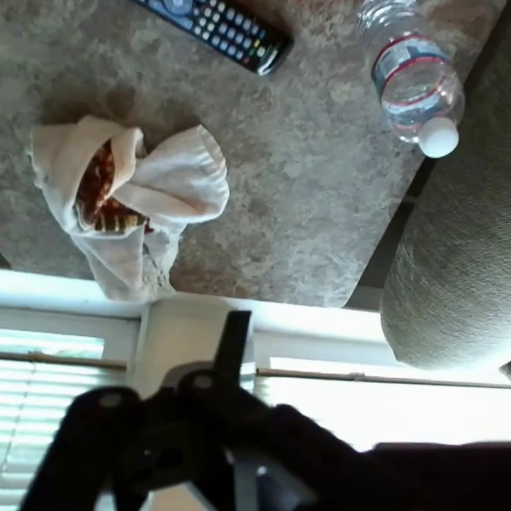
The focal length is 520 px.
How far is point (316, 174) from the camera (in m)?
0.632
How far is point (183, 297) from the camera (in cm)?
80.3
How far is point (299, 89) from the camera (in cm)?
55.1
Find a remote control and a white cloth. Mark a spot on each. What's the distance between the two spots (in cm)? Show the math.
Remote control: pixel (226, 27), depth ≈ 46.3 cm
White cloth: pixel (169, 185), depth ≈ 59.3 cm
Difference across the image ≈ 14.7 cm
Depth difference = 59.3 − 46.3 = 13.0 cm
Distance = √(difference across the image² + depth difference²) = √(14.7² + 13.0²) = 19.6 cm
